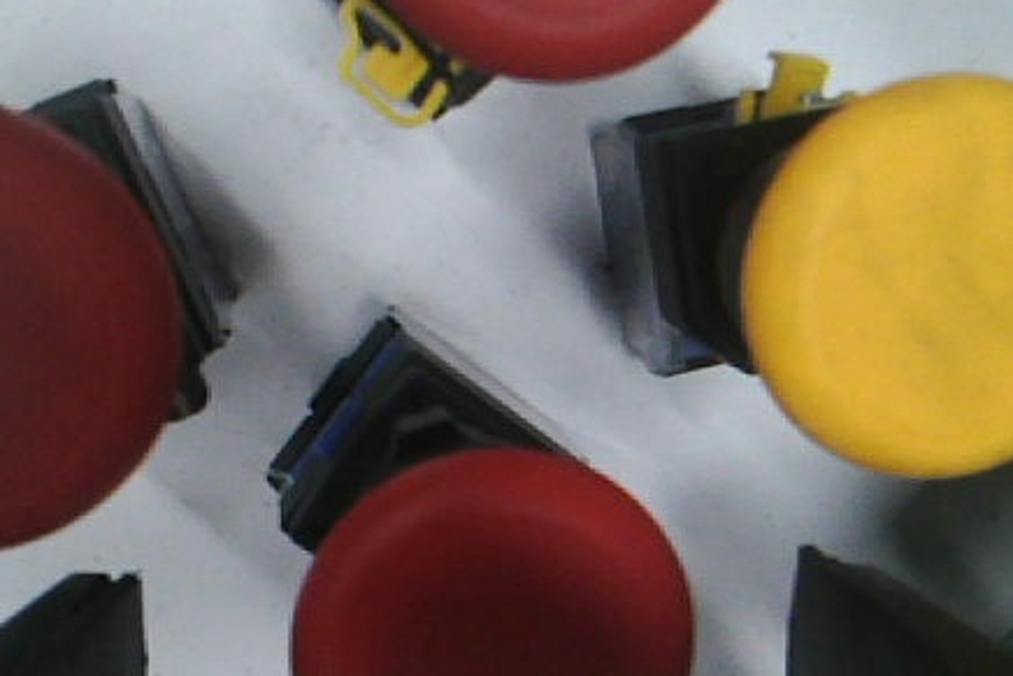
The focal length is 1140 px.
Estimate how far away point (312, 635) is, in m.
0.104
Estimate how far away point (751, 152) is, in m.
0.142
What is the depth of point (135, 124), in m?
0.146
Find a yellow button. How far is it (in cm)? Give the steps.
Position in the image: (942, 265)
Opposite edges: (942, 77), (942, 475)
Apparent size = 475 - 77 = 398 px
Real size ≈ 3.7 cm
Distance from the camera = focal length · real size / apparent size = 1140 · 3.7 / 398 = 10.6 cm
